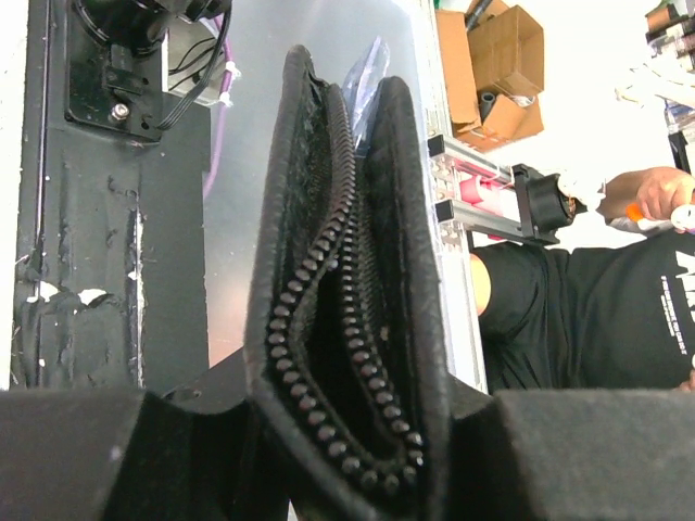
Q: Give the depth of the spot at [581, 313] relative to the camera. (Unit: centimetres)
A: about 88.5 centimetres
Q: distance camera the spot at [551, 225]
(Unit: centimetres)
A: about 82.4 centimetres
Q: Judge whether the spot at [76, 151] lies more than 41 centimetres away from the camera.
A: no
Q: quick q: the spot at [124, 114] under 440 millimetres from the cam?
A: yes
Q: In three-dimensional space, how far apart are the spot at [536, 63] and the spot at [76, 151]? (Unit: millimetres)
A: about 2085 millimetres
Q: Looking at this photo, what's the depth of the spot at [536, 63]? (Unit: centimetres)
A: about 189.2 centimetres
